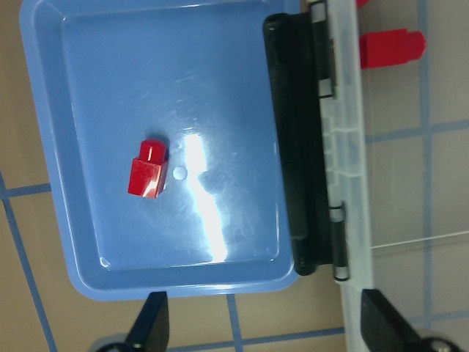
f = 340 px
How big a vertical shift, in the end effector's frame, aims the gripper at the red block at (x=150, y=165)? Measure in centimetres. up 4.8 cm
Left or right of the gripper: the red block at (x=150, y=165)? left
how far forward along the approach axis is the red block at (x=150, y=165) relative to the finger tips
Measure in centimetres. about 19.5 cm
